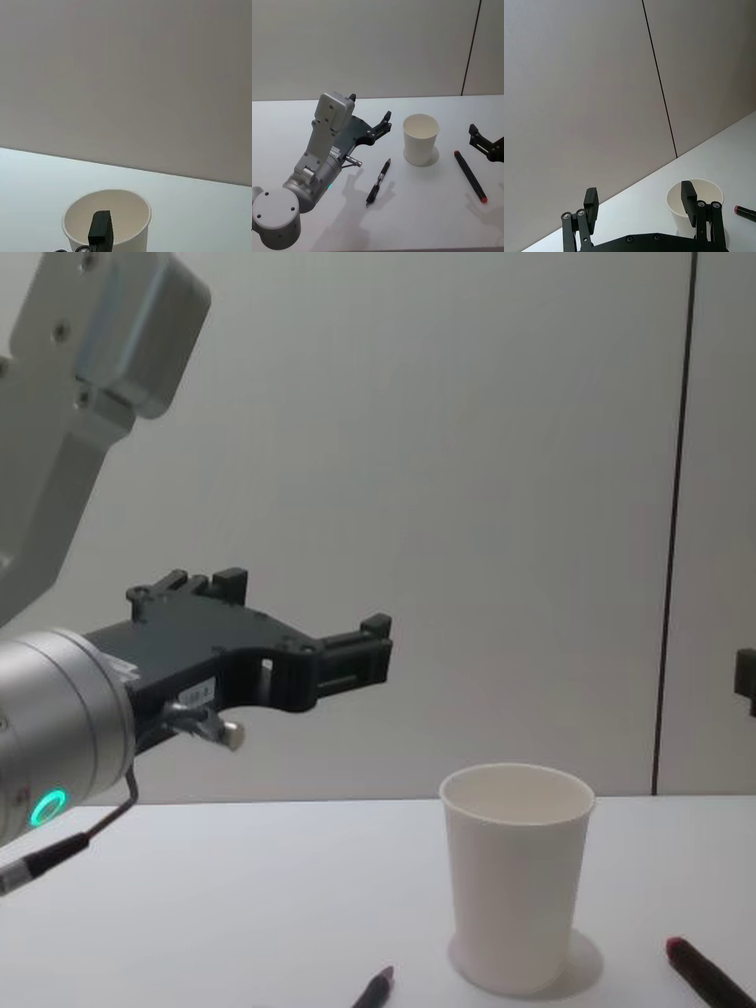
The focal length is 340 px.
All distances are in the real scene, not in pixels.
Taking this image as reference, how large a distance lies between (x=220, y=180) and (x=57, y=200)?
270 millimetres

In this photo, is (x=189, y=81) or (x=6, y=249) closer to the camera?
(x=6, y=249)

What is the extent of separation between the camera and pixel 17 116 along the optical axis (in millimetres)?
700

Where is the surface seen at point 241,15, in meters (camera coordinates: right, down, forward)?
(0.159, -0.153, 0.452)

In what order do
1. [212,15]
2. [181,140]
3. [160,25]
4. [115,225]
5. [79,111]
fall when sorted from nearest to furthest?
1. [115,225]
2. [212,15]
3. [160,25]
4. [181,140]
5. [79,111]

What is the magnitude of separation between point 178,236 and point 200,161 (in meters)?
0.151

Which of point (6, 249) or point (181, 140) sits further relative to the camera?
point (181, 140)

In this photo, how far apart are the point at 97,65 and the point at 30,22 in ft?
0.439

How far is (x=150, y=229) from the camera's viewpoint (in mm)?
493

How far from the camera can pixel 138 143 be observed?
618 millimetres

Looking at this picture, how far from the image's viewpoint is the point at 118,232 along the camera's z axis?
0.404 m

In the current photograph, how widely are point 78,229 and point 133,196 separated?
2.60 inches

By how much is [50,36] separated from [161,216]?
0.347 metres

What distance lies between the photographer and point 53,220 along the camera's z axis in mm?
527

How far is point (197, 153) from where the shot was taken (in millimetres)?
577

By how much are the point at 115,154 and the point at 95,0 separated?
27.4cm

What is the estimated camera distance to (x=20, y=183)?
0.622 meters

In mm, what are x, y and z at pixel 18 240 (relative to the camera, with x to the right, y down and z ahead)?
(-145, 156, 498)

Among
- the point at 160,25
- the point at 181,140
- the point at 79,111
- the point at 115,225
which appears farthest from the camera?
the point at 79,111

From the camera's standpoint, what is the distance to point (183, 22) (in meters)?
0.491

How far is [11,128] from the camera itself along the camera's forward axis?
71.9 centimetres

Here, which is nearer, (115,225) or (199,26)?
(115,225)

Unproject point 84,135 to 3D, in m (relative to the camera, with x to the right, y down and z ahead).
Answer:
(-0.076, 0.017, 0.660)
